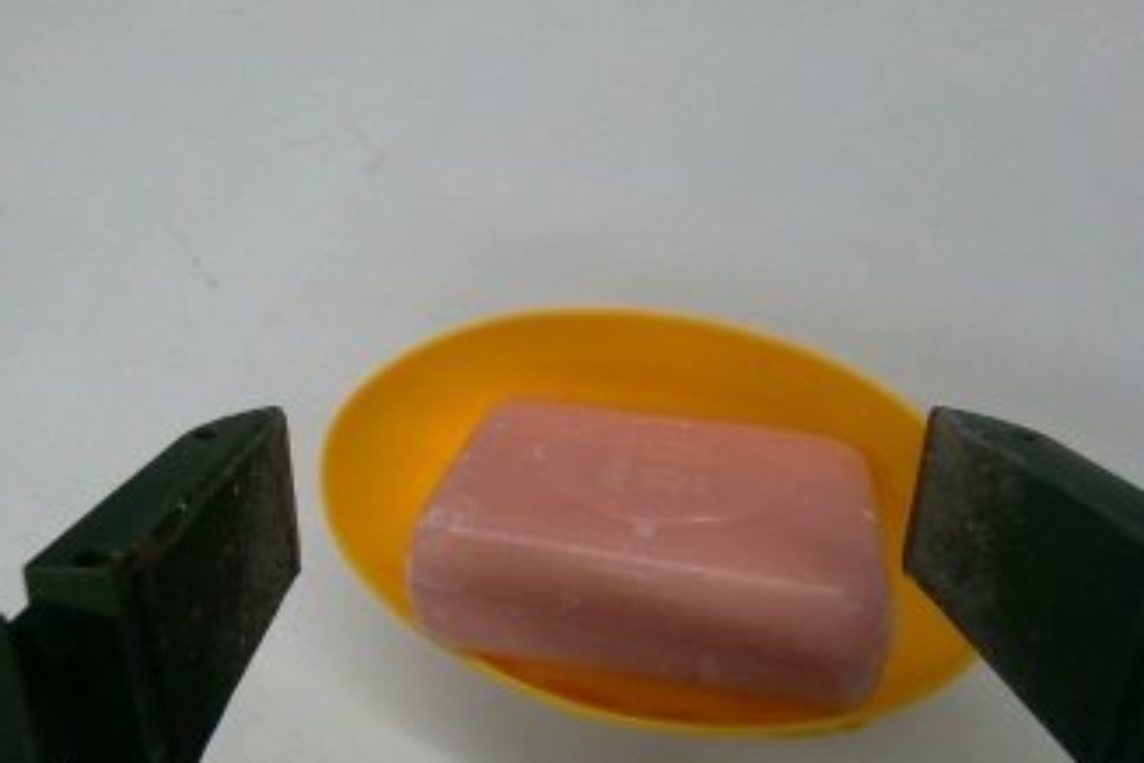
What length does the pink soap bar at (645, 544) have?
(1) 106 millimetres
(2) 156 millimetres
(3) 72 millimetres
(4) 48 millimetres
Answer: 3
What is the true 3D distance from the oval orange dish at (627, 358) to the pink soap bar at (645, 544)?
(1) 86 millimetres
(2) 32 millimetres
(3) 52 millimetres
Answer: 3
distance camera the oval orange dish at (627, 358)
(1) 159 millimetres
(2) 85 millimetres
Answer: 1
Say the depth of the pink soap bar at (645, 544).
(1) 57 millimetres
(2) 509 millimetres
(3) 245 millimetres
(4) 118 millimetres
Answer: 4
